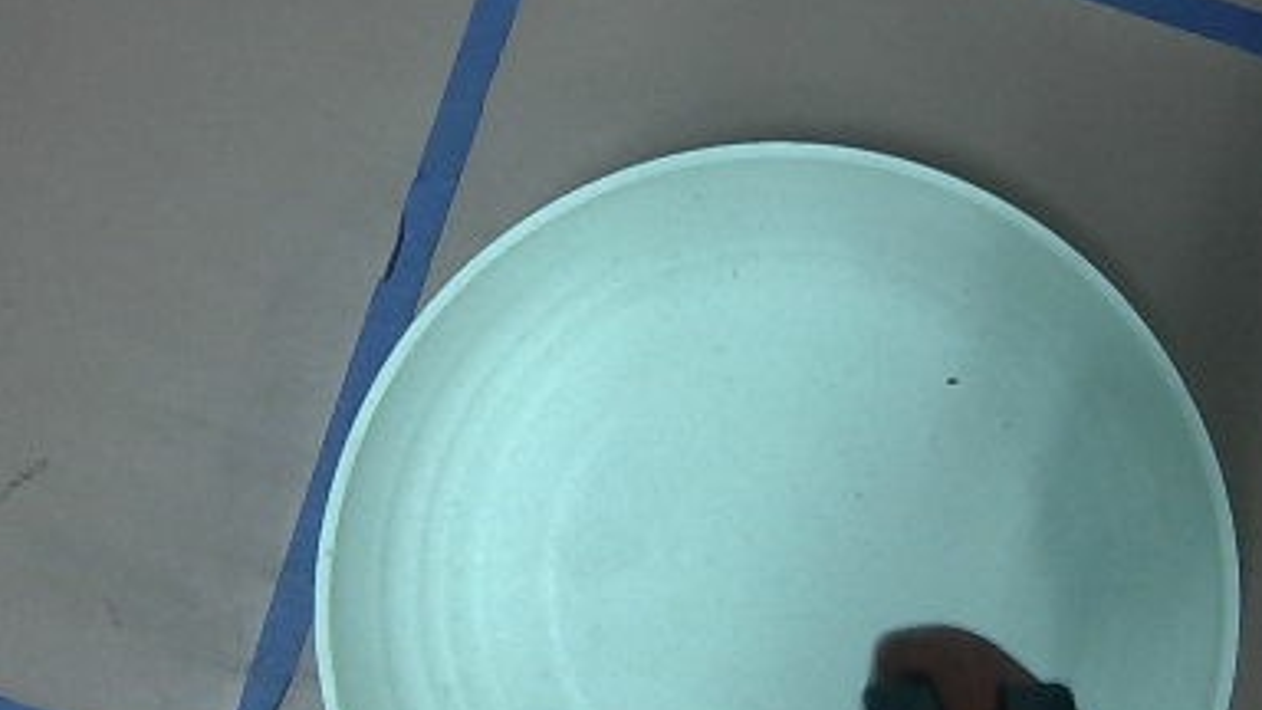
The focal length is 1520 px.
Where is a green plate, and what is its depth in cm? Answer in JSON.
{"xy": [767, 402], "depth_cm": 35.2}
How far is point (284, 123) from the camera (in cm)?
35.6
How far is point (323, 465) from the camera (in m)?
0.35
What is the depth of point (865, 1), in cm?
35.9
